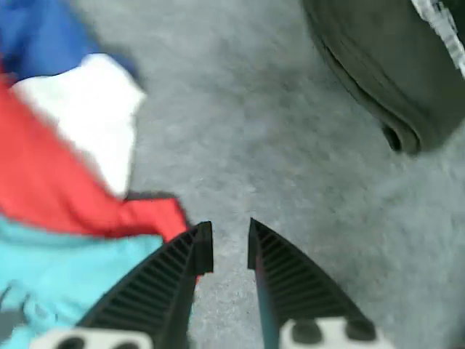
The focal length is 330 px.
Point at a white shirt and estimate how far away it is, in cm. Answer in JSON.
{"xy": [95, 115], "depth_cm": 23.9}
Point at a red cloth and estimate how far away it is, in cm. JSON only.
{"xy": [51, 190], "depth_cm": 22.4}
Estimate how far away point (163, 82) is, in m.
0.254
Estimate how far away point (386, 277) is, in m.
0.250
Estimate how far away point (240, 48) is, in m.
0.249
